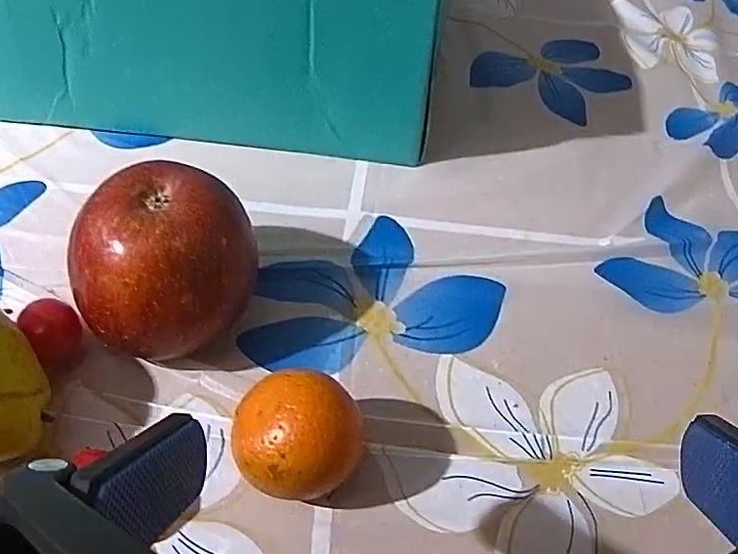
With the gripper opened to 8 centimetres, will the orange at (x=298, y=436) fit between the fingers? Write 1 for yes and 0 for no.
1

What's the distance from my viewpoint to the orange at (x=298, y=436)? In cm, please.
20 centimetres

